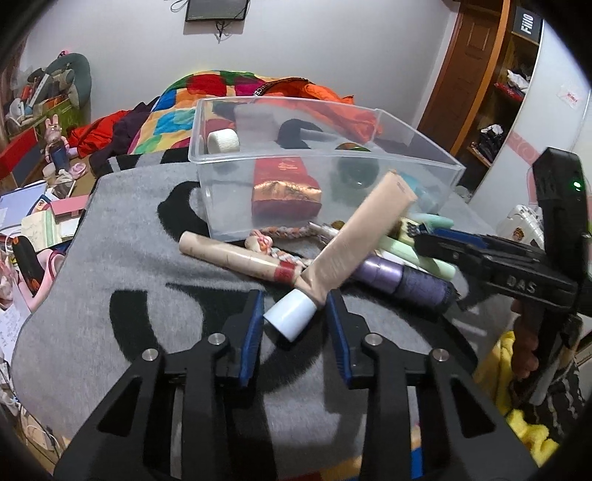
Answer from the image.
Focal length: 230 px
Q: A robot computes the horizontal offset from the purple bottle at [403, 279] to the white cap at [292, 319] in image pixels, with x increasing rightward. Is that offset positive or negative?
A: negative
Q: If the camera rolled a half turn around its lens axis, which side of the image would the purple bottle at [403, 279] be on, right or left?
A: left
